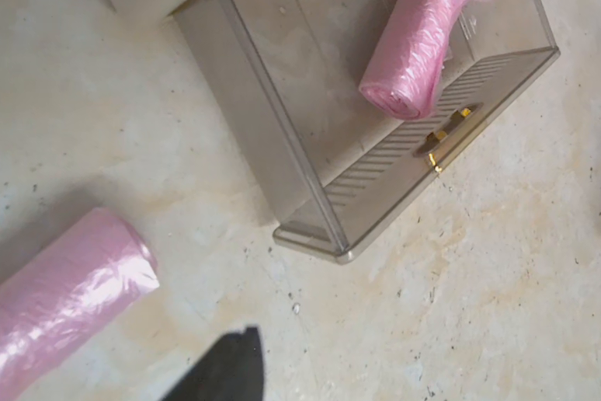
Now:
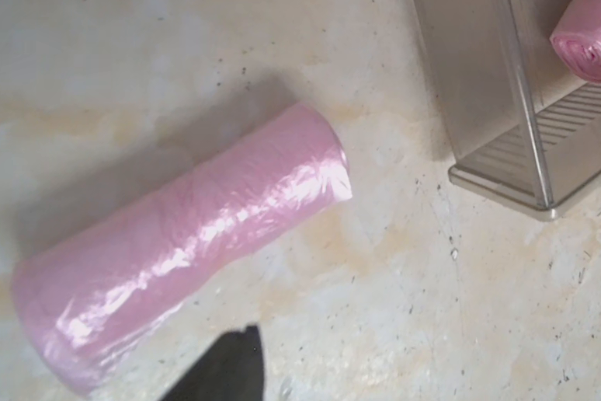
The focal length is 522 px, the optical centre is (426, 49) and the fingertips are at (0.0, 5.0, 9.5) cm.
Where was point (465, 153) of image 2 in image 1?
[289, 212]
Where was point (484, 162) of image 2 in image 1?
[299, 219]
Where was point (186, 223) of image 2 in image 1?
out of view
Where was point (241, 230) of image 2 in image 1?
[37, 347]
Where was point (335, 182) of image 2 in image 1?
[138, 276]
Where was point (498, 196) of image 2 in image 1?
[309, 249]
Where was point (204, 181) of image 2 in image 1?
out of view
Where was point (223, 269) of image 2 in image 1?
[29, 388]
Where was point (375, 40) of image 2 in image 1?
[180, 128]
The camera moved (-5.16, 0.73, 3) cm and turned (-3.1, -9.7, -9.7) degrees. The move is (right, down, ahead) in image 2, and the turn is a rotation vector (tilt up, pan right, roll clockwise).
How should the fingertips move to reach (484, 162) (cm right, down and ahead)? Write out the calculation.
Match in image 1: (299, 219)
Lens distortion: small
Corrected for the turn = (299, 219) rotated by (3.1, 9.7, 9.7) degrees = (367, 168)
Parallax in x = 367 - 484 = -117 px
Pixels from centre = 367 - 426 = -59 px
Depth = (focal length × move right - pixels from centre × move ahead) / parallax = (522 × (-5.16) - (-59) × 3) / (-117) = (-2693.52 - (-177)) / (-117) = -2516.52 / (-117) = 21.5 cm
Right of the camera ≈ 2.4 cm
Down from the camera ≈ 4.3 cm
From the fingertips = (right, down, depth) - fingertips = (2.4, 4.3, 21.5) - (0.0, 5.0, 9.5) = (2.4, -0.7, 12.0) cm
Between the fingers? no
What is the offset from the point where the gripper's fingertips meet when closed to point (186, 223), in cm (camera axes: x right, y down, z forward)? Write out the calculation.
Match in image 1: out of view, so can't triangulate
Depth ≈ 15.9 cm
Right of the camera ≈ -7.3 cm
Down from the camera ≈ 4.9 cm
From the fingertips = (right, down, depth) - fingertips = (-7.3, 4.9, 15.9) - (0.0, 5.0, 9.5) = (-7.3, -0.1, 6.4) cm
Between the fingers? no
